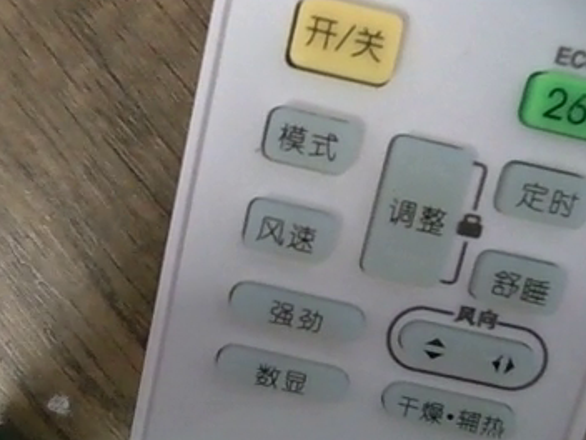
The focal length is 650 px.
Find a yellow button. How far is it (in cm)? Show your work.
Location: (340, 40)
Opposite edges: (294, 28), (396, 52)
Size in the image = sqrt((396 - 294)^2 + (52 - 28)^2) = 105 px
Actual size ≈ 1.1 cm
Depth = focal length * actual size / size in the image = 650 * 1.1 / 105 = 6.8 cm
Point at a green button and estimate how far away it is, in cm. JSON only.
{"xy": [563, 104], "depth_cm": 7.0}
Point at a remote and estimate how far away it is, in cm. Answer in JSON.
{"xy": [463, 42], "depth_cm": 7.0}
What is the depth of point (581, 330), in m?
0.076
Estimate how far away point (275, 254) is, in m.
0.075
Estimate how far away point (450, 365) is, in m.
0.077
